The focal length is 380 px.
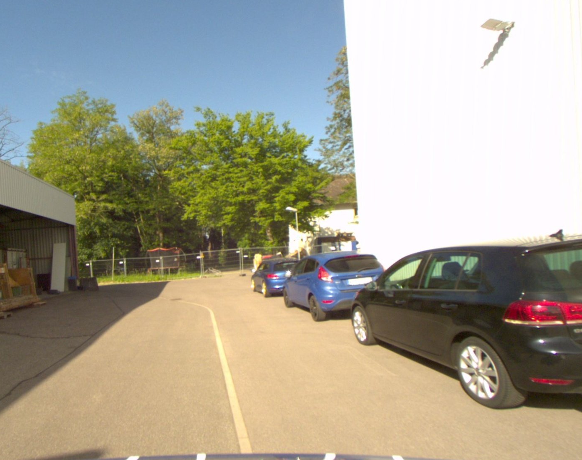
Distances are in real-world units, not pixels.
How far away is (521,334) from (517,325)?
76mm

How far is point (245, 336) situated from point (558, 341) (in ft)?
18.6

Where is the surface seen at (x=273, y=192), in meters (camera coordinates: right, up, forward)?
(-2.07, 3.37, 35.77)

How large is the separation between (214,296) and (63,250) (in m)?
11.1

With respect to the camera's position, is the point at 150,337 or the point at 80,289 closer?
the point at 150,337

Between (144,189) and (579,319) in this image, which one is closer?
(579,319)

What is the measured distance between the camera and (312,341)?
7.30 metres

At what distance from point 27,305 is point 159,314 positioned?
5034mm

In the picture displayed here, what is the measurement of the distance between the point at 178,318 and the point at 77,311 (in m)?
4.13

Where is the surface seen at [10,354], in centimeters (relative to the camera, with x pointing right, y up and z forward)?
(-525, -229, 599)

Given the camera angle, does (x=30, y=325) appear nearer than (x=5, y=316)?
Yes

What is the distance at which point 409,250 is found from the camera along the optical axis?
551 inches

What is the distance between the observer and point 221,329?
8751 millimetres

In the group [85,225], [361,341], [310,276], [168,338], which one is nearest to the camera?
[361,341]

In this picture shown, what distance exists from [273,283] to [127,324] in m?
5.56

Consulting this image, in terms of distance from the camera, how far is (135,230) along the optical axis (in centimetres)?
4744

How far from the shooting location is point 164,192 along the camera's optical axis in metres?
39.4

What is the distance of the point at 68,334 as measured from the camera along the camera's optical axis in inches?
304

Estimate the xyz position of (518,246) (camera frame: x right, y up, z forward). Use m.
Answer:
(4.74, -0.43, 9.81)

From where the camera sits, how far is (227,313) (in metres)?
11.2

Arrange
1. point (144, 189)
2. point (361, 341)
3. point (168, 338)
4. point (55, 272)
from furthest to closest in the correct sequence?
1. point (144, 189)
2. point (55, 272)
3. point (168, 338)
4. point (361, 341)

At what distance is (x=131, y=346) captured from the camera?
6.86 meters

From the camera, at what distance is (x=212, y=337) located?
789cm
